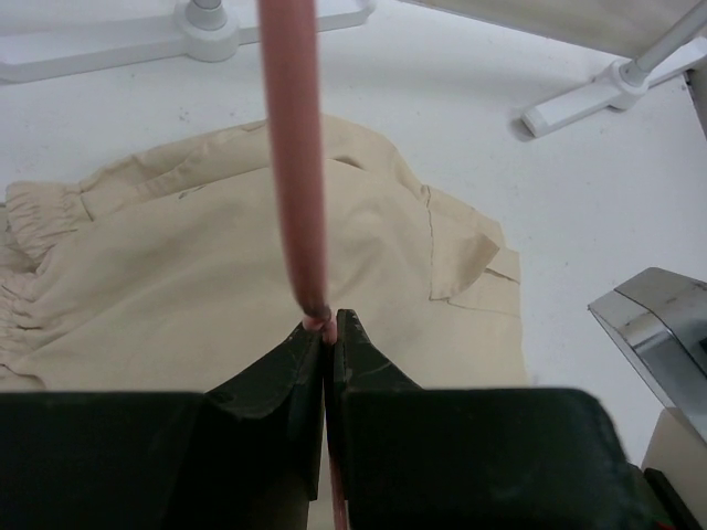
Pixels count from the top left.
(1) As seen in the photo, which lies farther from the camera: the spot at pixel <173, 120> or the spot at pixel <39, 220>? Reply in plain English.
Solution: The spot at pixel <173, 120> lies farther out.
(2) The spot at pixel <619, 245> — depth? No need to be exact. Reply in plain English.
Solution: 0.48 meters from the camera.
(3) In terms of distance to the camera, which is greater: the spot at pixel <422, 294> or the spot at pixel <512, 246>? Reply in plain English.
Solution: My answer is the spot at pixel <512, 246>.
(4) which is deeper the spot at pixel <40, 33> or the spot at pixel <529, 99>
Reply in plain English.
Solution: The spot at pixel <529, 99> is farther.
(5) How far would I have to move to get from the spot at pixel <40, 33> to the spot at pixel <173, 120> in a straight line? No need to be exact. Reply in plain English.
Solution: I'd say 0.12 meters.
